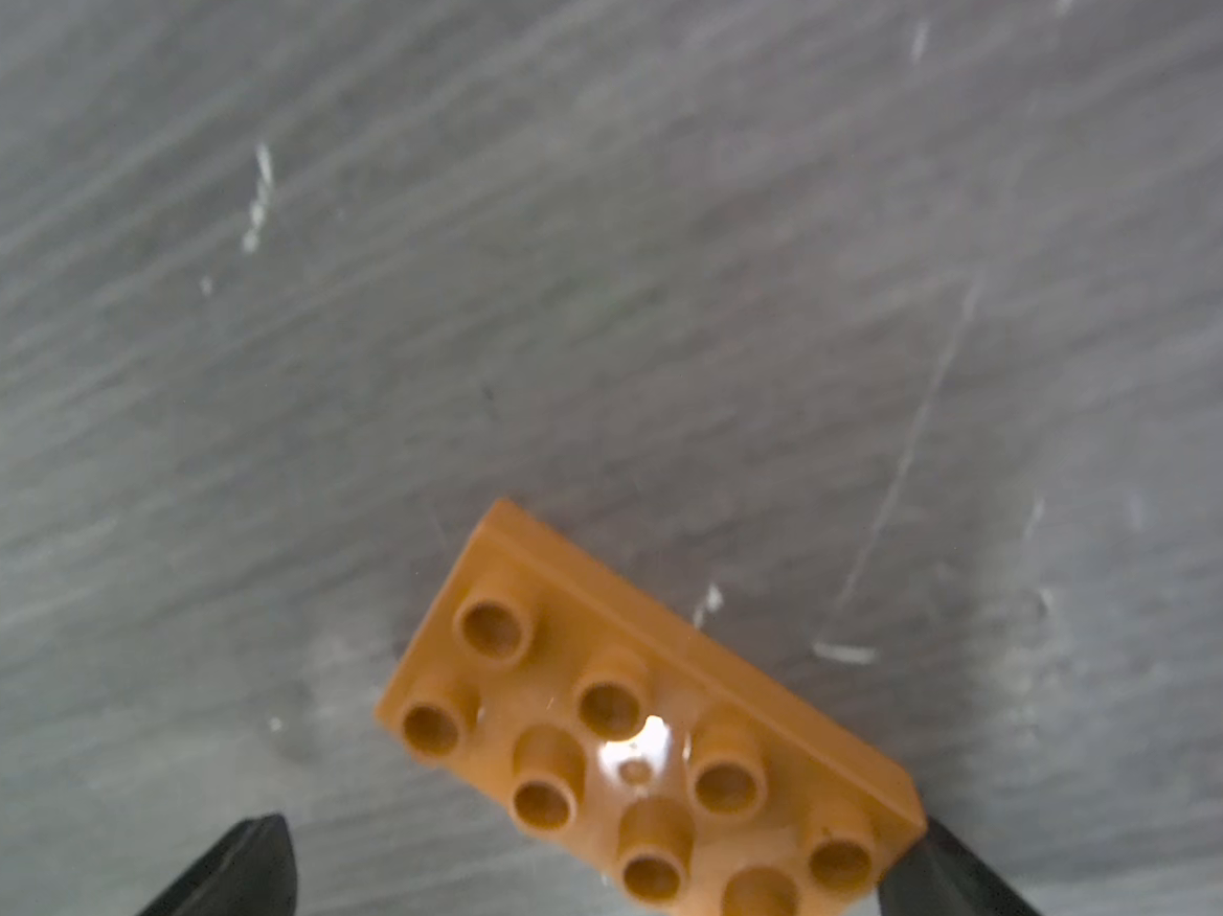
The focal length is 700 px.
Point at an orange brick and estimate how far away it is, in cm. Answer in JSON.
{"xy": [648, 753], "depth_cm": 8.5}
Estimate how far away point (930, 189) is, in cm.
7.1
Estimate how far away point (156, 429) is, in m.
0.096
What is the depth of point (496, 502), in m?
0.088
